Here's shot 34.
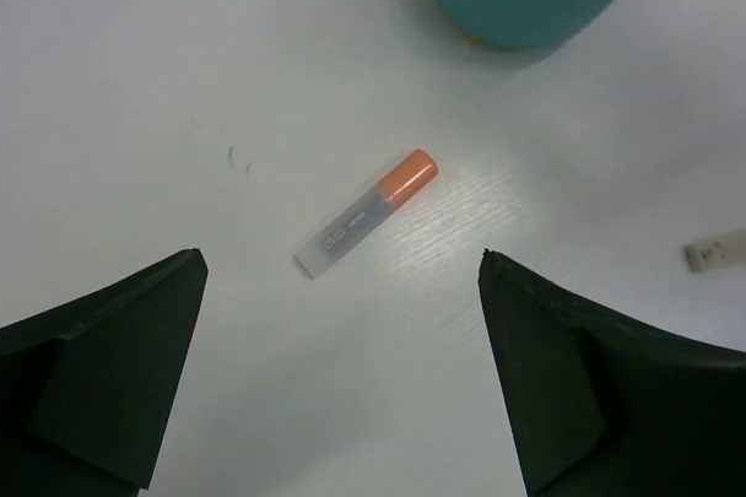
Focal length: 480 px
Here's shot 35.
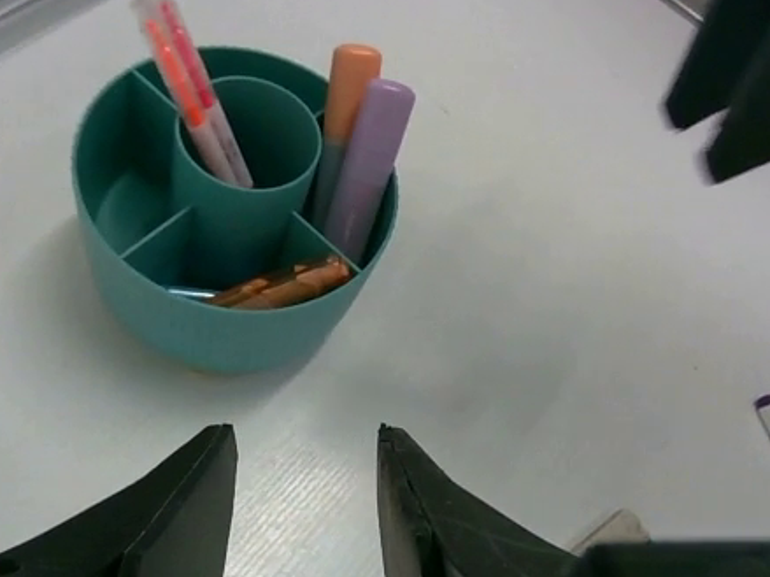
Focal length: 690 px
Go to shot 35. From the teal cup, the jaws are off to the right as seen in the photo.
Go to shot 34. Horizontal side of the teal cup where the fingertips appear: left
